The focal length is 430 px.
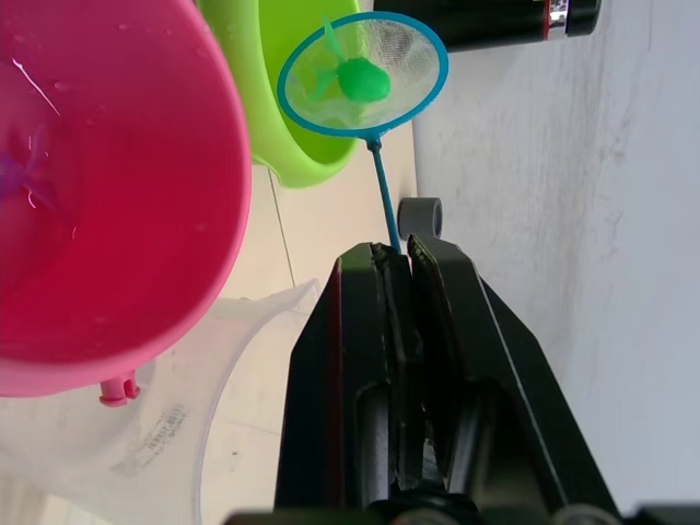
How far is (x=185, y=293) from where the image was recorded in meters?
0.138

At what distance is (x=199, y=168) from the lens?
0.515 feet

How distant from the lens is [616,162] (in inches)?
23.70

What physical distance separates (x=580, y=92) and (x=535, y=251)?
0.824ft

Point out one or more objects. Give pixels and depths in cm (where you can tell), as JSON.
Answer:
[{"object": "green toy fish", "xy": [361, 80], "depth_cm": 18.5}, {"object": "clear cup", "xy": [132, 416]}]

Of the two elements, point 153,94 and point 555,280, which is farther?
point 555,280

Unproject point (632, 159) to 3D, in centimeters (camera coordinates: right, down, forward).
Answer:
(39.3, -13.8, 59.2)

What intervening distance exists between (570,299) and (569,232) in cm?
12.4

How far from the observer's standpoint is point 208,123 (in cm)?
15.2

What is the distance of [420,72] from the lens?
185 millimetres

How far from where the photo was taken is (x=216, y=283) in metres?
0.139

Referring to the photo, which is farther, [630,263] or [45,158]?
[630,263]

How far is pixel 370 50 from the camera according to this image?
190 mm

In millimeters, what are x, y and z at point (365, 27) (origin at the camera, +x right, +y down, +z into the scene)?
(7, -104, 192)

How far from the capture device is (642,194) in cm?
60.8

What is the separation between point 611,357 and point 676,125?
39.1 cm

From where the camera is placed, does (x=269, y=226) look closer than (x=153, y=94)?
No

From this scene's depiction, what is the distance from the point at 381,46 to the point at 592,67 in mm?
503
